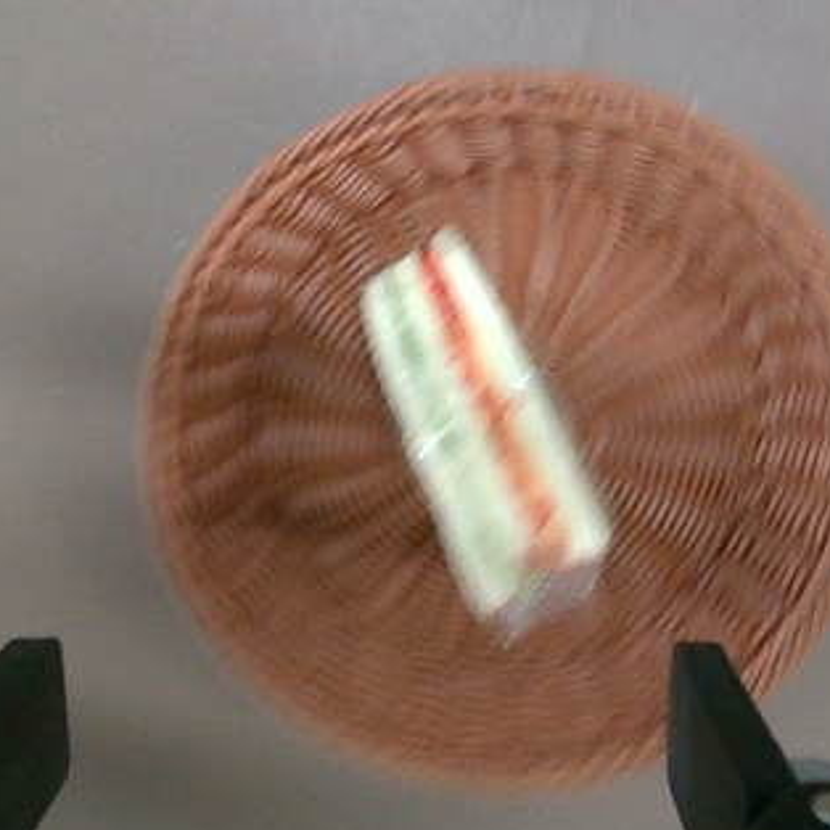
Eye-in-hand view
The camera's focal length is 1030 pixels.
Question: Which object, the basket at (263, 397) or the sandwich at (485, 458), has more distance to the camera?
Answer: the basket

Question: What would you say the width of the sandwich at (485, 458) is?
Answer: 5.5 cm

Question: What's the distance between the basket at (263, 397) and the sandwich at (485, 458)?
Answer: 12.8 cm

